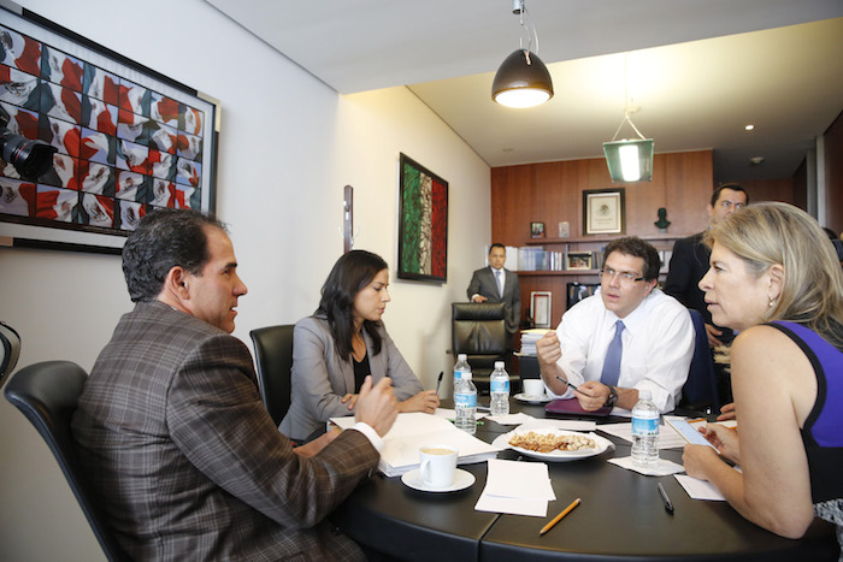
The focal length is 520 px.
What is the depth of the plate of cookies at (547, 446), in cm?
132.4
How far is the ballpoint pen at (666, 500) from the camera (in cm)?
100.6
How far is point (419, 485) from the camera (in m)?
1.087
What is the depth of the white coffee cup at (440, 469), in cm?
105.5
